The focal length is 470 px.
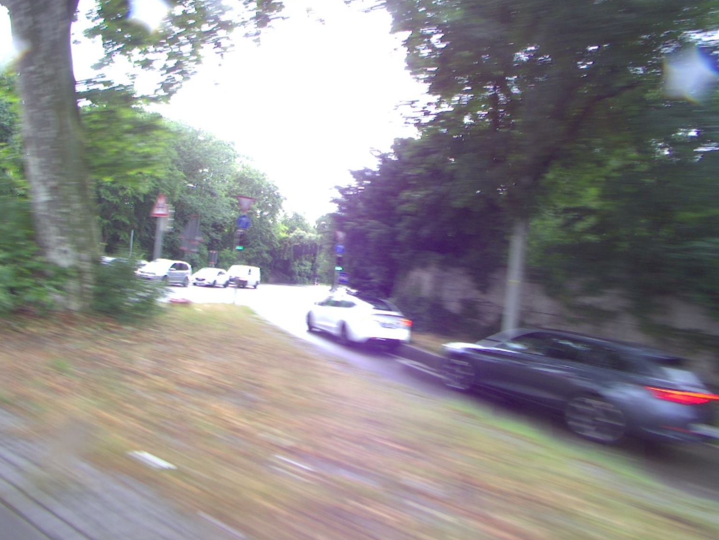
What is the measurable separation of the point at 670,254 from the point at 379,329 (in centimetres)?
814

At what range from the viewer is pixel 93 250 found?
9109mm

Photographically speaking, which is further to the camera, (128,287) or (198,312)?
(198,312)

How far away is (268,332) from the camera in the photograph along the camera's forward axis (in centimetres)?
1169

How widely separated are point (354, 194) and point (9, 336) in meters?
16.5

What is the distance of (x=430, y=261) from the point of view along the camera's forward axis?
17619mm

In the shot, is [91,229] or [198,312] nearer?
[91,229]

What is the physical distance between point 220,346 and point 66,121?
5.09 meters

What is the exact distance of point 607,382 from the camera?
661 cm

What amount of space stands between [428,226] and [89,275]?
11.6 m

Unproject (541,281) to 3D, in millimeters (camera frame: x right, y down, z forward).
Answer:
(5982, 383, 15607)

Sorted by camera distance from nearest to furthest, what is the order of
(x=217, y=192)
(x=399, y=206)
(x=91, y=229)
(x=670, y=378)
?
(x=670, y=378)
(x=91, y=229)
(x=399, y=206)
(x=217, y=192)

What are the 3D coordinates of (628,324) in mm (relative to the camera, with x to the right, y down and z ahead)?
(7854, 1550, 13941)

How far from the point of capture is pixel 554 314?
15022 mm

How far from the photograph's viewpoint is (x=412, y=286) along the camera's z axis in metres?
18.3

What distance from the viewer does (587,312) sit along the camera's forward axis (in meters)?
14.3

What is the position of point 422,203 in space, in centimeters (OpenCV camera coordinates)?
(230, -234, 1742)

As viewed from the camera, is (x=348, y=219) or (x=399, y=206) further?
(x=348, y=219)

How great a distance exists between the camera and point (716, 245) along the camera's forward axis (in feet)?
40.0

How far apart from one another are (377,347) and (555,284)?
5.74 metres

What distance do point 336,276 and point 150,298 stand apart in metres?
20.4

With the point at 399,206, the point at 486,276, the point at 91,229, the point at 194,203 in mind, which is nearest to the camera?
the point at 91,229

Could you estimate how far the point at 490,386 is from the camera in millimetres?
8200
